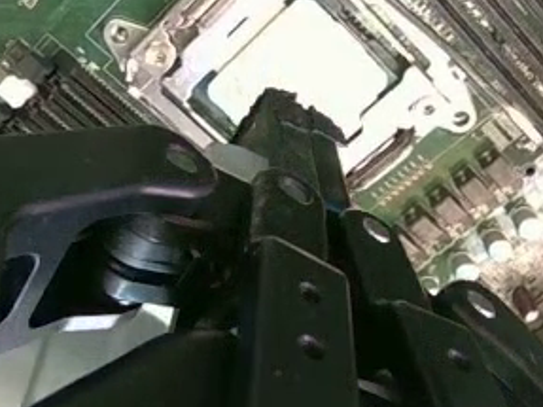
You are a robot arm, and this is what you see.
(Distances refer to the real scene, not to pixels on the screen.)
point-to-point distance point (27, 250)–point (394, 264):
2.2 in
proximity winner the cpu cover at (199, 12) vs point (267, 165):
point (267, 165)
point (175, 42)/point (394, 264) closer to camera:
point (394, 264)
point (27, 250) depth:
3.4 in
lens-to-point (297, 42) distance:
8.6 in
